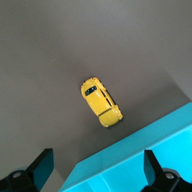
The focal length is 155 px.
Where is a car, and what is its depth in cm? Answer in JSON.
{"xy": [100, 102], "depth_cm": 30.1}
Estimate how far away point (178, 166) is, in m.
0.339
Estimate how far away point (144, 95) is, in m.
0.316
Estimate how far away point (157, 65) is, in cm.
30.3
